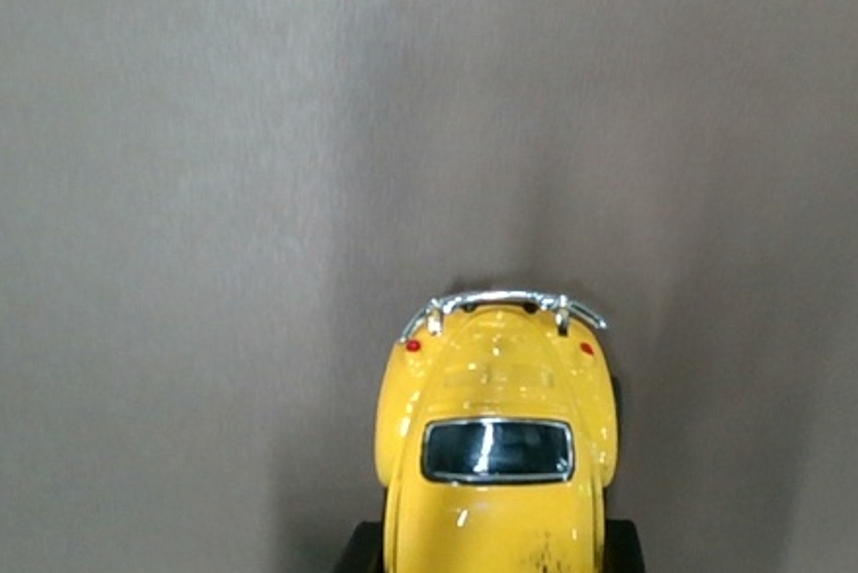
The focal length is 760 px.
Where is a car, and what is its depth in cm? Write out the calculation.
Pixel: (491, 464)
Edges: (386, 513), (602, 513)
Size in the image = 602 - 386 = 216 px
Physical size ≈ 3.7 cm
Depth = focal length * physical size / size in the image = 760 * 3.7 / 216 = 13.0 cm
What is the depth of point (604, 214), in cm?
15.2
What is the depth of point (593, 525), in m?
0.128
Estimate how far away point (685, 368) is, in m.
0.158
